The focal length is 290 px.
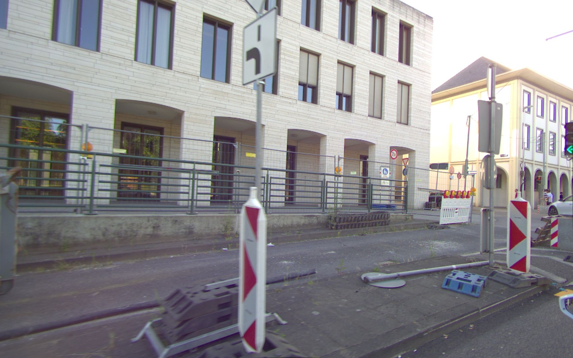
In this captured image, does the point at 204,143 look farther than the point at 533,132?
No

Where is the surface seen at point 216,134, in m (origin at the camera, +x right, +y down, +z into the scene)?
(-3.82, -2.36, 15.57)

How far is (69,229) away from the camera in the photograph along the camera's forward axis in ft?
18.3

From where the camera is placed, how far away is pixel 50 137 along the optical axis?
20.9m

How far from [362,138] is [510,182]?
58.1 feet

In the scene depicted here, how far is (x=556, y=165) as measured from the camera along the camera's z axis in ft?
97.5

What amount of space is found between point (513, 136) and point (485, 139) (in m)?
26.3

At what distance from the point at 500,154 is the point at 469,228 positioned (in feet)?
70.1

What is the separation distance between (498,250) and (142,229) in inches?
313

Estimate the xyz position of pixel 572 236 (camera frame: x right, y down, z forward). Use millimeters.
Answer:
(6107, 1148, 6318)

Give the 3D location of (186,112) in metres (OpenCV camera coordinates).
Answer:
(-4.07, -2.63, 11.76)

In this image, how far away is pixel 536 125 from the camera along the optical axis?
91.5 ft

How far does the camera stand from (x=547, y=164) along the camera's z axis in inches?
1141

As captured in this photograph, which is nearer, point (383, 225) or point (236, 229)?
point (236, 229)

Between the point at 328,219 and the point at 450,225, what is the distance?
4.95 m

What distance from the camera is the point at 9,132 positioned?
11261 mm

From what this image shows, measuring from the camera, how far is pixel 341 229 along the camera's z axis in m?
8.55

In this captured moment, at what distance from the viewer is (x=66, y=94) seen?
35.7 ft

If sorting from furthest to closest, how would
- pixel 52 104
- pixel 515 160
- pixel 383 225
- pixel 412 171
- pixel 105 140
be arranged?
pixel 515 160
pixel 412 171
pixel 52 104
pixel 105 140
pixel 383 225

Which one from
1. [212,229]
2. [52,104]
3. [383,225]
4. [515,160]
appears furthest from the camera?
[515,160]

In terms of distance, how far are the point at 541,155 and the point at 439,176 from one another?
8.98m

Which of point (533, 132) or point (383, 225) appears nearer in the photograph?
point (383, 225)

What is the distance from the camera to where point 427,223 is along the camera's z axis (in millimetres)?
10473
